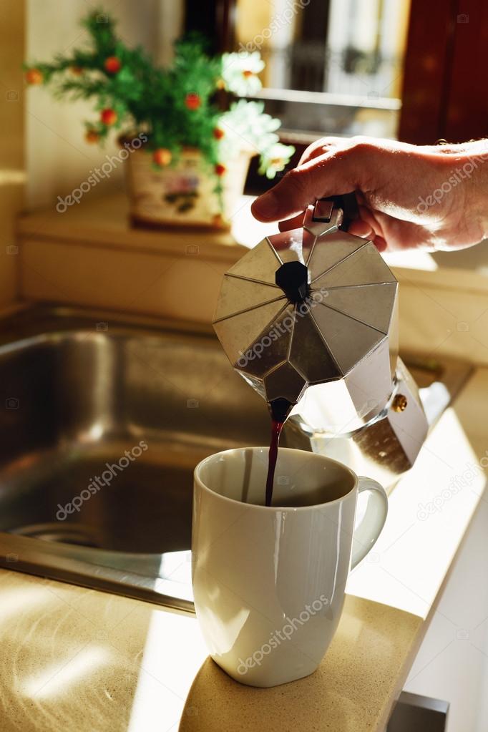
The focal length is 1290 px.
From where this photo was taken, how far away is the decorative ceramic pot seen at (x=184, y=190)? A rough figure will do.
Roughly 1.26 m from the viewpoint.
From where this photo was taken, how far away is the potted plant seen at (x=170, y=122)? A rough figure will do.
Roughly 1.23 m from the viewpoint.
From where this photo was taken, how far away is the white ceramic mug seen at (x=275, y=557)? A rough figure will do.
Roughly 0.65 m from the viewpoint.
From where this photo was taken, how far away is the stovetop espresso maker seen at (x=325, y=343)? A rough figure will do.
Roughly 0.68 m from the viewpoint.
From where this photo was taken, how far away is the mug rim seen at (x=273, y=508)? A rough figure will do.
Roughly 0.64 m from the viewpoint.
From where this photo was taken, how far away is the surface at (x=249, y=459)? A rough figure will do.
Roughly 0.70 m from the viewpoint.
